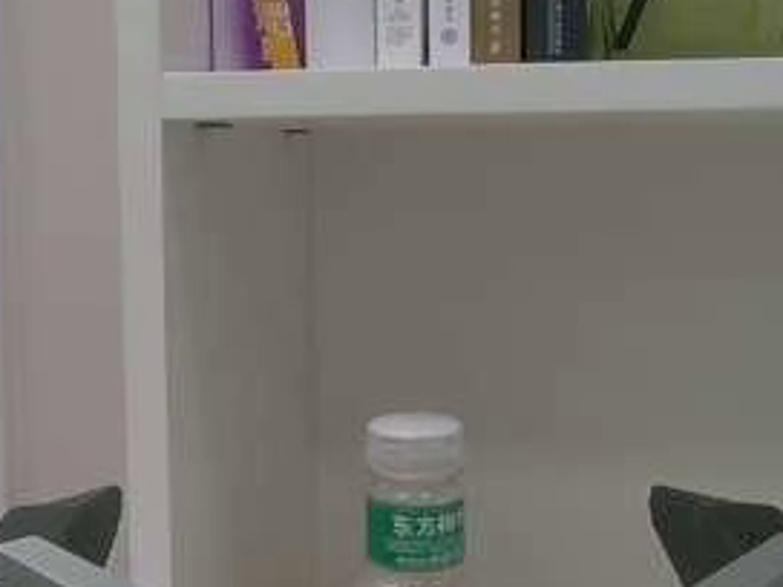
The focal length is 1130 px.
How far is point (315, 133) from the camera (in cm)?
65.6
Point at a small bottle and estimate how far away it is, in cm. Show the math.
Position in the image: (413, 504)
Edges: (367, 510), (464, 510)
Apparent size = 464 - 367 = 97 px
Actual size ≈ 3.9 cm
Distance = focal length * actual size / apparent size = 1130 * 3.9 / 97 = 45.4 cm
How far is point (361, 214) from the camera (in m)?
0.66
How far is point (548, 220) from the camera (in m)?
0.64
